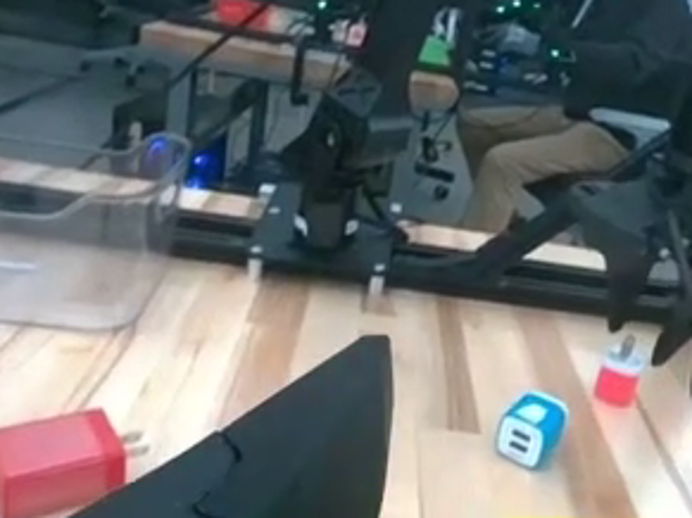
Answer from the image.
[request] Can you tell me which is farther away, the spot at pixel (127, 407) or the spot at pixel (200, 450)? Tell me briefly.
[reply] The spot at pixel (127, 407) is the more distant one.
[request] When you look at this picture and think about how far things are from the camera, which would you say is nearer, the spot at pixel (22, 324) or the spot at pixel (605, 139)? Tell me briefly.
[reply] Should be the spot at pixel (22, 324).
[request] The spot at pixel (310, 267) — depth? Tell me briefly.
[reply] The camera is 70.6 centimetres from the spot at pixel (310, 267).
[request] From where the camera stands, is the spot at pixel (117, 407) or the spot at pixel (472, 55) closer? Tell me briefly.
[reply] The nearer one is the spot at pixel (117, 407).
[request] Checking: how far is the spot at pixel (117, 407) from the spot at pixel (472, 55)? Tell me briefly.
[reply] I get 215.8 centimetres.
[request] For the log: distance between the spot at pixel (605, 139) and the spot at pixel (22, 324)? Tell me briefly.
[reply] Approximately 215.9 centimetres.
